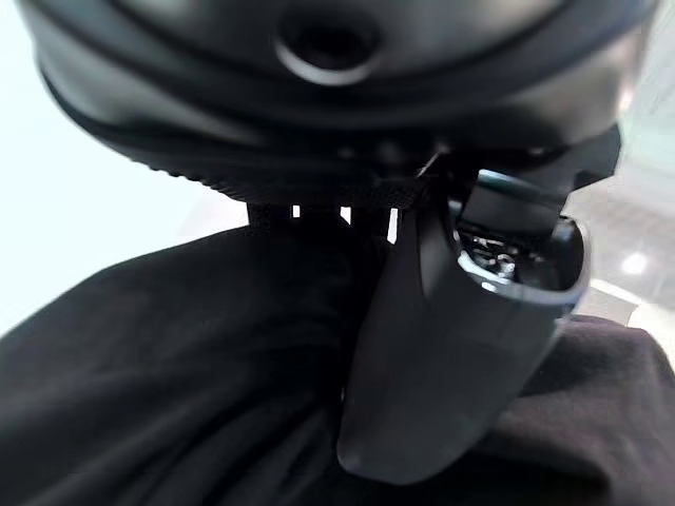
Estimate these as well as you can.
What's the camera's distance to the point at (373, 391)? 3.4 in.
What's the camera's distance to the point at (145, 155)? 2.5 in.
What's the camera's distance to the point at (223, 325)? 4.0 in.
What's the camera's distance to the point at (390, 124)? 2.1 in.
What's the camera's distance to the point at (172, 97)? 2.0 in.
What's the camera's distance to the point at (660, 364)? 4.5 in.
